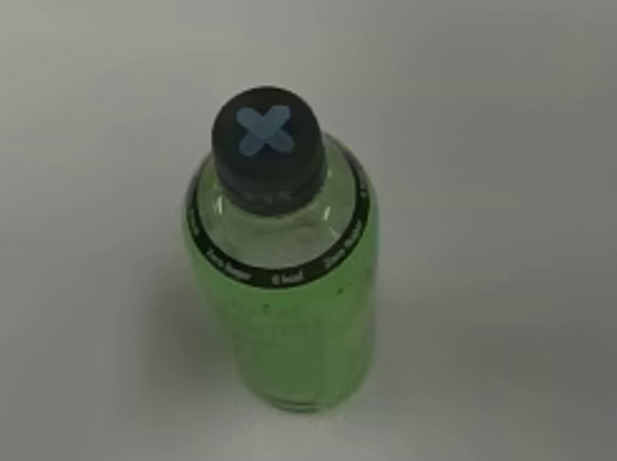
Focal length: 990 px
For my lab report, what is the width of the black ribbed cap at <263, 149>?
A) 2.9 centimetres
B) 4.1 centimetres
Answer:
A)
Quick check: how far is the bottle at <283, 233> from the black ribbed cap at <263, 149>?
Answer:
3.3 centimetres
